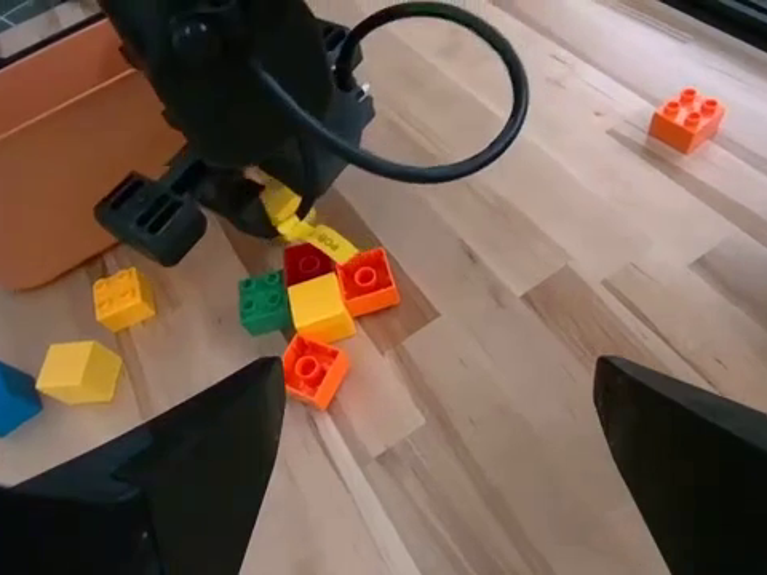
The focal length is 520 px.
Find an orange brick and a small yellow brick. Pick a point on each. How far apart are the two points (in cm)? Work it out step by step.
Orange brick: pixel (691, 114), depth ~ 33.6 cm
Small yellow brick: pixel (122, 293), depth ~ 34.1 cm
Offset in the image plane ~ 39.2 cm
Depth offset = 34.1 - 33.6 = 0.5 cm
Distance = sqrt(offset in the image plane**2 + depth offset**2) = sqrt(39.2**2 + 0.5**2) = 39.2 cm
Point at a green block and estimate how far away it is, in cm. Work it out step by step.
Location: (264, 309)
Edges: (257, 277), (269, 330)
Size in pixels = sqrt((269 - 257)**2 + (330 - 277)**2) = 54 px
Physical size ~ 3.5 cm
Distance from the camera = focal length * physical size / size in pixels = 520 * 3.5 / 54 = 33.7 cm
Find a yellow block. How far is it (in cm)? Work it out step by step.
Location: (79, 374)
Edges: (71, 403), (87, 342)
Size in pixels = sqrt((87 - 71)**2 + (403 - 342)**2) = 63 px
Physical size ~ 3.9 cm
Distance from the camera = focal length * physical size / size in pixels = 520 * 3.9 / 63 = 32.2 cm
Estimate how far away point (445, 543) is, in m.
0.251
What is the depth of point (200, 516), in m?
0.071
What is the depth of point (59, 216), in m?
0.346
